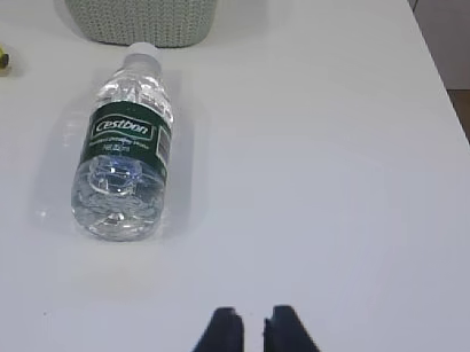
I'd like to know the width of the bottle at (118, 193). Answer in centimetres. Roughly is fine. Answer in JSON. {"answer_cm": 6}
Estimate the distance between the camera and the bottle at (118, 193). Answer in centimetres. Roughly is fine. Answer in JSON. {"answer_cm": 36}
